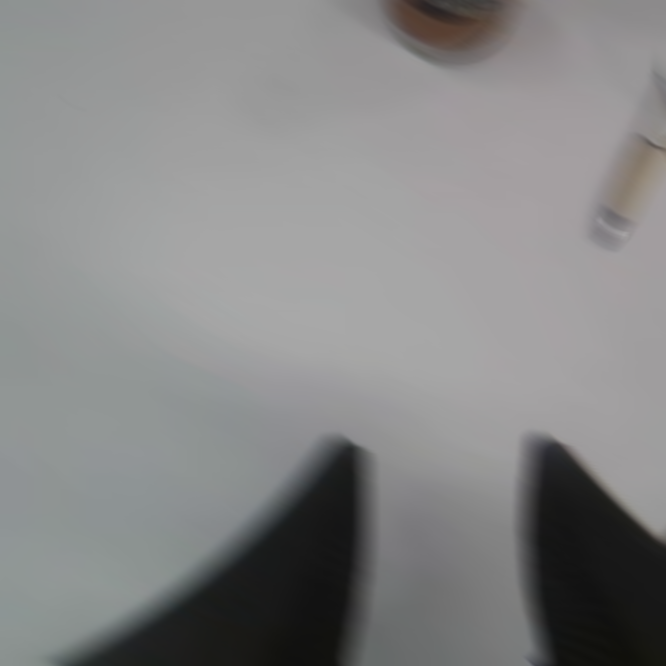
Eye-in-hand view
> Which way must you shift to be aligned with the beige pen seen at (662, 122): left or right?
Right
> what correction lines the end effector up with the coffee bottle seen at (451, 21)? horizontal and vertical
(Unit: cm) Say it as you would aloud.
Zero centimetres to the right, eight centimetres up
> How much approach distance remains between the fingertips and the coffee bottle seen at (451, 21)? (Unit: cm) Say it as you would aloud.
Twenty-one centimetres
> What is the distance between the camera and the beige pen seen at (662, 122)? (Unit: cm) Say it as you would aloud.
Thirty-four centimetres
